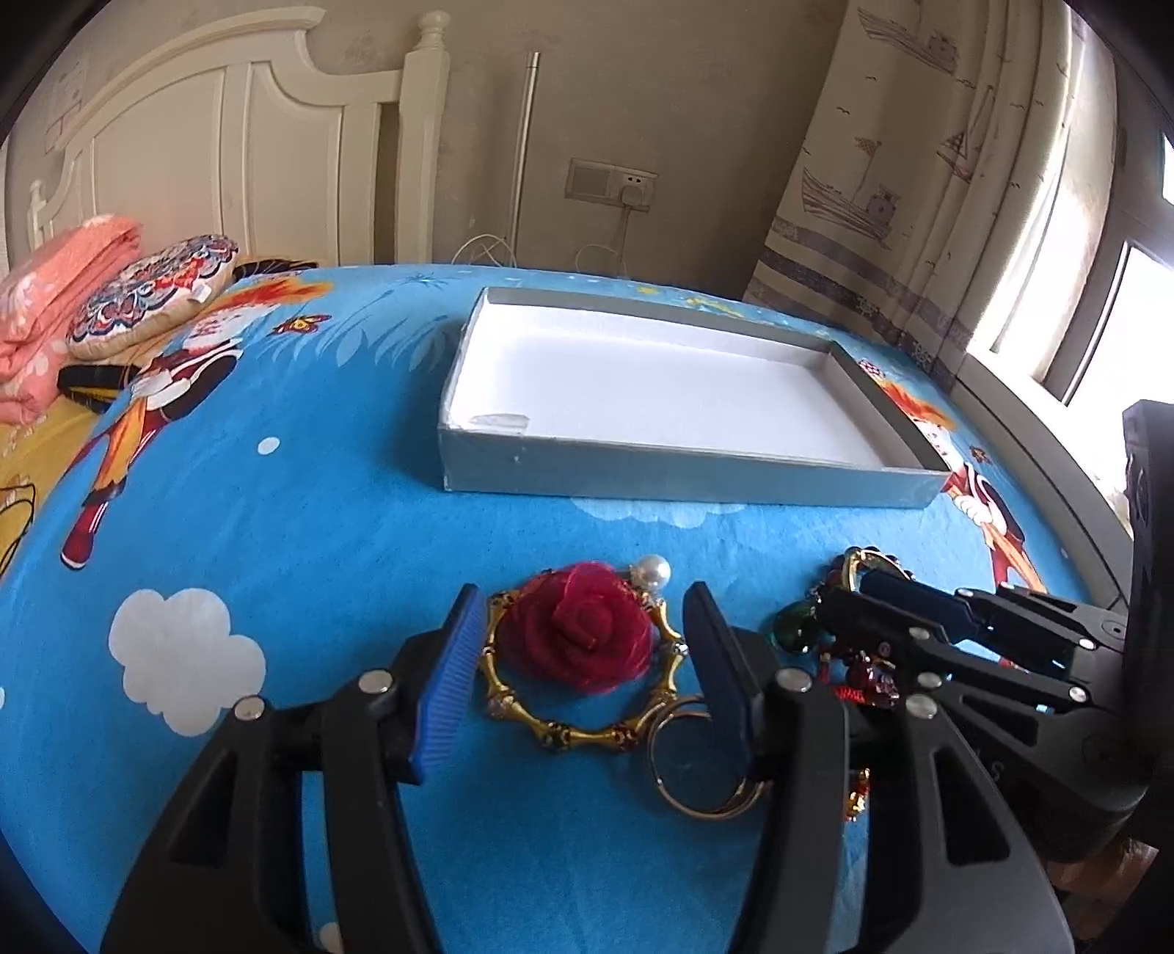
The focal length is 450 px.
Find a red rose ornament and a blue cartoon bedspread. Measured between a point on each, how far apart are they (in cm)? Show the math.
Red rose ornament: at (577, 624), depth: about 13.2 cm
Blue cartoon bedspread: at (254, 525), depth: about 15.9 cm
Gap in the image plane: about 14.4 cm
Depth gap = 15.9 - 13.2 = 2.7 cm
Total distance = sqrt(gap in the image plane^2 + depth gap^2) = sqrt(14.4^2 + 2.7^2) = 14.7 cm
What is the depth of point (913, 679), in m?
0.096
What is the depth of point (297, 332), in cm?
27.3
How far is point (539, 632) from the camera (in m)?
0.135
